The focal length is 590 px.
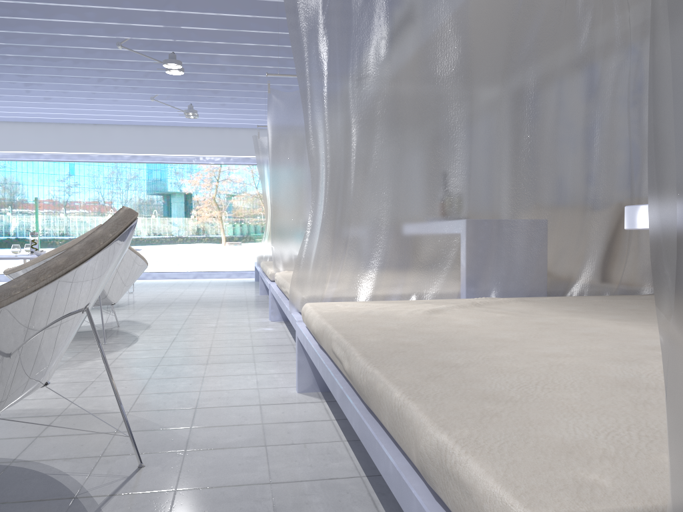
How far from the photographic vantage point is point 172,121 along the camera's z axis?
29.7 ft

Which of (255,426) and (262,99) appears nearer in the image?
(255,426)

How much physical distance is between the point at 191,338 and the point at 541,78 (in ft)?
8.69

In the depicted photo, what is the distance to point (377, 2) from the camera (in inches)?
102

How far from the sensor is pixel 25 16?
15.7 ft

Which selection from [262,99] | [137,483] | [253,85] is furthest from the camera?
[262,99]

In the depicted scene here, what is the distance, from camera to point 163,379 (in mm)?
2799

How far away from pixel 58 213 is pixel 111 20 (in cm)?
687

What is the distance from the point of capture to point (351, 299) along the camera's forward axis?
103 inches

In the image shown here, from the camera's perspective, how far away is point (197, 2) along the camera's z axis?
4.68 m

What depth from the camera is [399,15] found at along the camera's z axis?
2588 millimetres

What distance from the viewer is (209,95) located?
743cm

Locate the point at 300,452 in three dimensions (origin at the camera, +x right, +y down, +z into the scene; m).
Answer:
(-0.13, 0.61, 1.84)

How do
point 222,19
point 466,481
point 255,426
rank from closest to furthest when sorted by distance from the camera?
point 466,481 < point 255,426 < point 222,19

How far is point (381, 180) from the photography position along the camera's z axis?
103 inches

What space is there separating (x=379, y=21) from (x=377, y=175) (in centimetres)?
67

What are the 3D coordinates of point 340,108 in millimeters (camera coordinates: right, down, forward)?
(-4, -648, 2594)

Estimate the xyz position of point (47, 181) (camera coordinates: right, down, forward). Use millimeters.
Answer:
(-5363, -1354, 10772)

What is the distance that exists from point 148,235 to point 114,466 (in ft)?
32.4

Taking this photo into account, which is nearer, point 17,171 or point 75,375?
point 75,375

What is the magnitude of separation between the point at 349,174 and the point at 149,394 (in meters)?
1.28

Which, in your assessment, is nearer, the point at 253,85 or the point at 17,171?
the point at 253,85

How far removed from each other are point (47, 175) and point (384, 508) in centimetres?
1100
